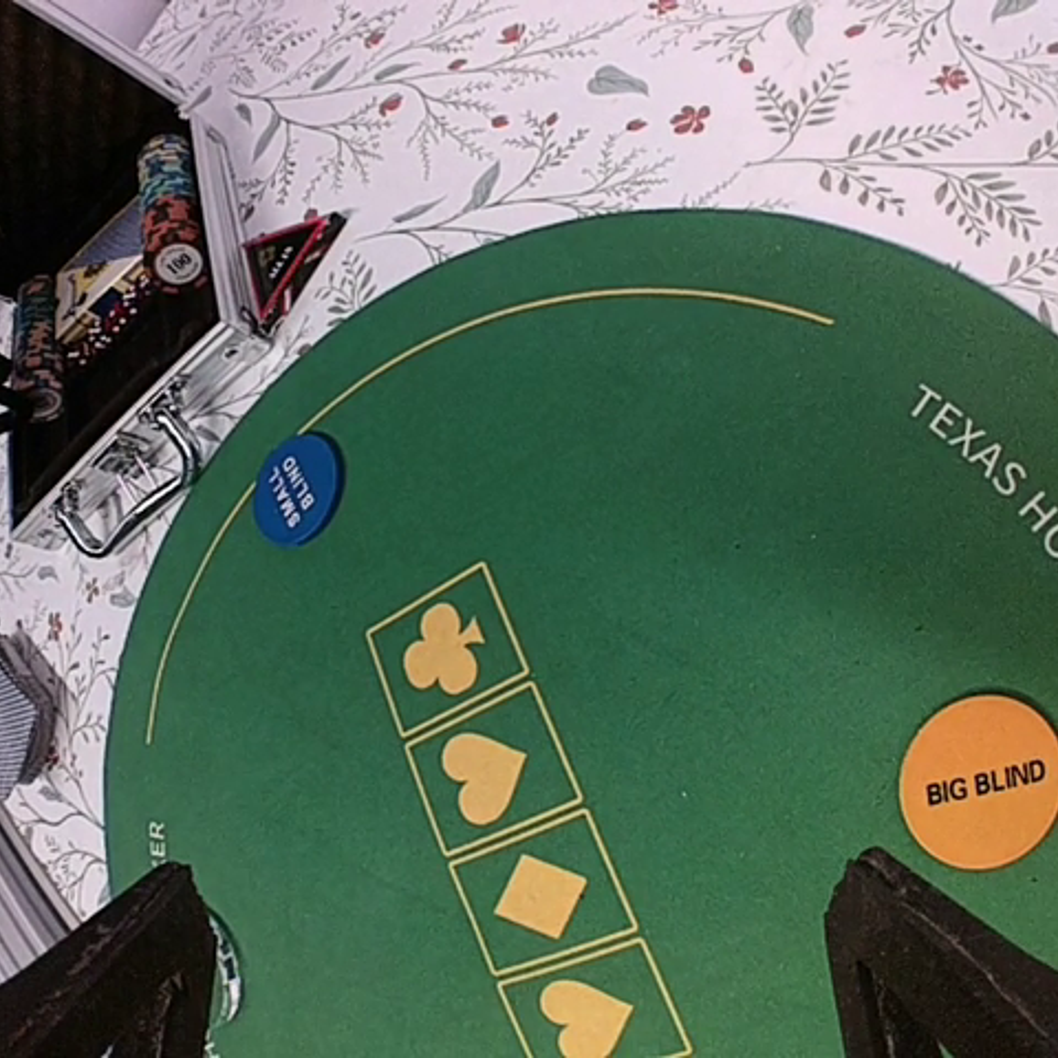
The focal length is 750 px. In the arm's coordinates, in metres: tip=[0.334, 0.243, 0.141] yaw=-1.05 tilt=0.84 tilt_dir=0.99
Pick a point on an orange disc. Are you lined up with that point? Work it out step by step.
Orange disc: pixel (984, 765)
Spot straight below the gripper: (718, 810)
Gap right in the image ≈ 0.078 m
Gap up in the image ≈ 0.006 m
Image right, in the arm's axes = (cos(yaw), sin(yaw)) = (cos(-1.05), sin(-1.05)) = (0.498, -0.867)
Image up, in the arm's axes = (-sin(yaw), cos(yaw)) = (0.867, 0.498)
Move = gap right × image right + gap up × image up = 0.078 × (0.498, -0.867) + 0.006 × (0.867, 0.498) = (0.044, -0.065) m
Target = tip + move = (0.334, 0.243) + (0.044, -0.065) = (0.378, 0.178) m
Distance to move = √(0.044² + (-0.065)²) = 0.078 m
Lined up (within 0.02 m)? 0.078 ≥ 0.02, so no
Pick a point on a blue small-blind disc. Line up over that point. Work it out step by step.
Blue small-blind disc: pixel (298, 483)
Spot straight below the gripper: (718, 810)
Gap right in the image ≈ -0.161 m
Gap up in the image ≈ 0.129 m
Image right, in the arm's axes = (cos(yaw), sin(yaw)) = (cos(-1.05), sin(-1.05)) = (0.498, -0.867)
Image up, in the arm's axes = (-sin(yaw), cos(yaw)) = (0.867, 0.498)
Move = gap right × image right + gap up × image up = -0.161 × (0.498, -0.867) + 0.129 × (0.867, 0.498) = (0.032, 0.204) m
Target = tip + move = (0.334, 0.243) + (0.032, 0.204) = (0.366, 0.447) m
Distance to move = √(0.032² + 0.204²) = 0.206 m
Lined up already (within 0.02 m)? 0.206 ≥ 0.02, so no
